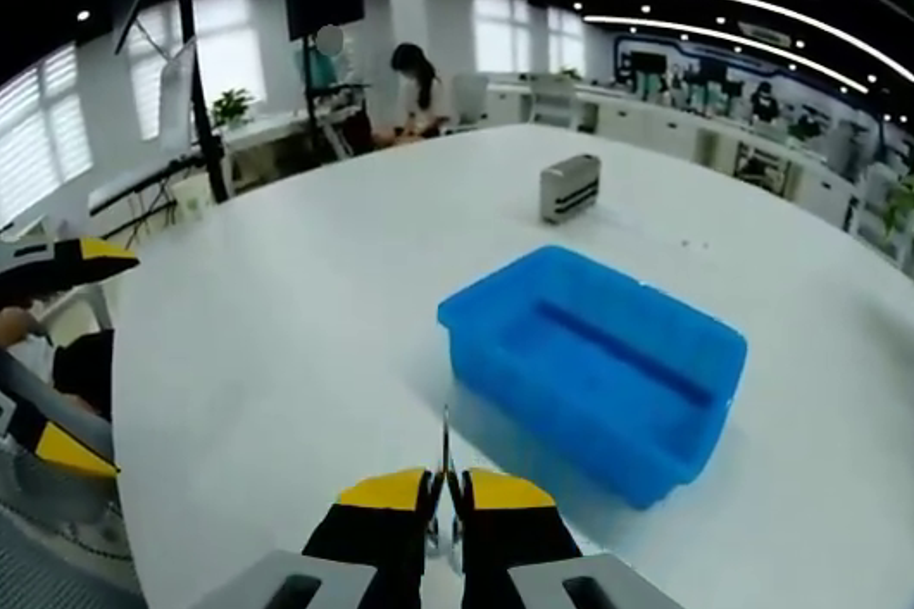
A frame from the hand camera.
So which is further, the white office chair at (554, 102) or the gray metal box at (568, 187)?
white office chair
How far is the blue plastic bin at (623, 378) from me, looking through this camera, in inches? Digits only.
8.7
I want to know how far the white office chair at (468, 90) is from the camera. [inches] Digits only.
84.0
